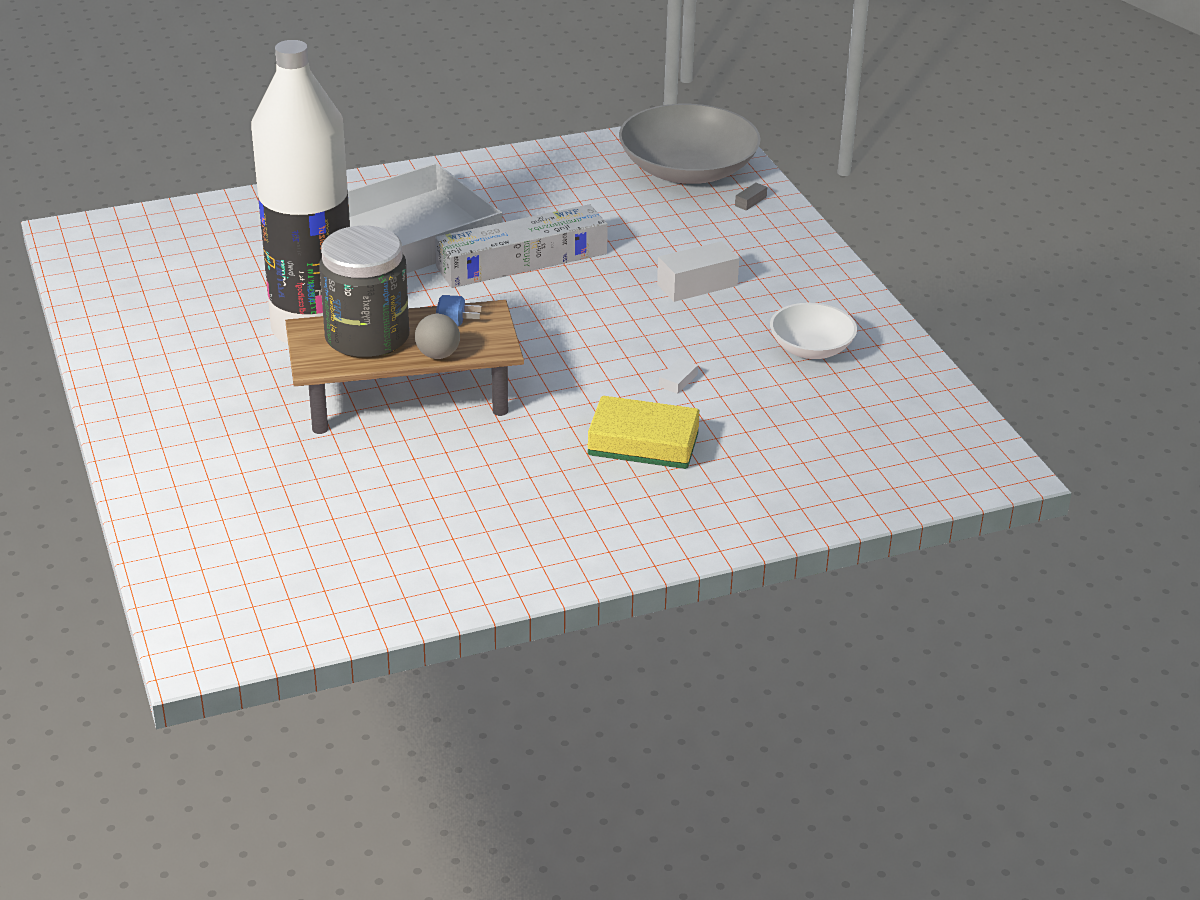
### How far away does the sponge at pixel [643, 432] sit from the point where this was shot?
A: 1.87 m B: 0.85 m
A

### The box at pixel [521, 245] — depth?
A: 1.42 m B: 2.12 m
B

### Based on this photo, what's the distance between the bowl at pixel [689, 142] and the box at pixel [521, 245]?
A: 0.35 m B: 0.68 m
A

